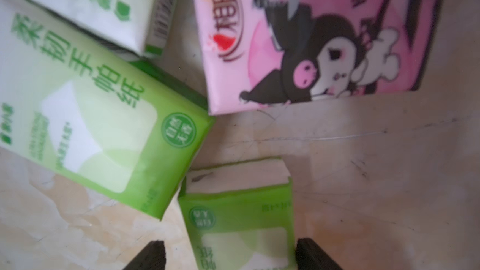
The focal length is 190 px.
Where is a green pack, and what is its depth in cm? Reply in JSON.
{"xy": [240, 244], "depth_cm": 8.6}
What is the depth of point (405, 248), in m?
0.122
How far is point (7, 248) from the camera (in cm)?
12.4
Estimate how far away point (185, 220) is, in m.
0.083
